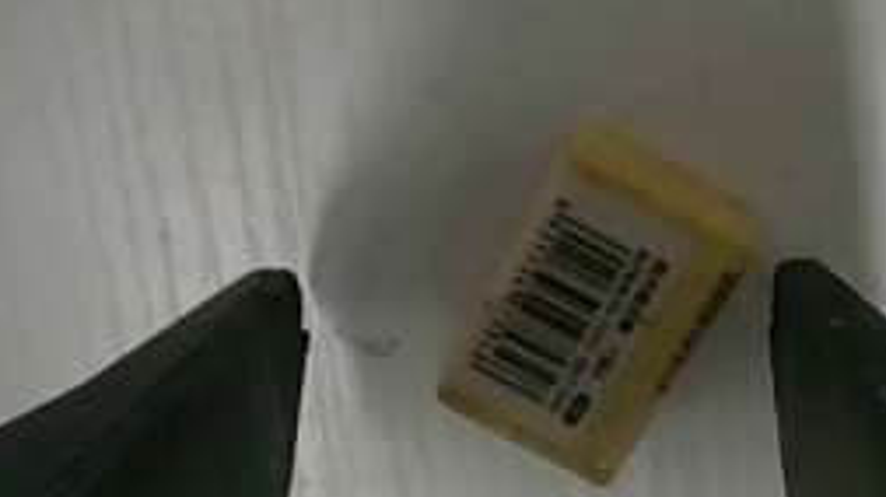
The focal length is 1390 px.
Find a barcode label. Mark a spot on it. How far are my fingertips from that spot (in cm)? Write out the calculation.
Where the fingertips would meet: pixel (536, 294), depth ≈ 14.9 cm
Barcode label: pixel (600, 302), depth ≈ 14.1 cm
Forward = object depth − fingertip depth = 14.1 − 14.9 = -0.8 cm
Right of the fingertips ≈ 0.7 cm
Down from the fingertips ≈ 0.0 cm
Distance = √(forward² + right² + down²) = √((-0.8)² + 0.7² + 0.0²) = 1.1 cm
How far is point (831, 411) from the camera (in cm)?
11.3
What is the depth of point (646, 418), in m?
0.14
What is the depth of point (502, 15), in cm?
14.8
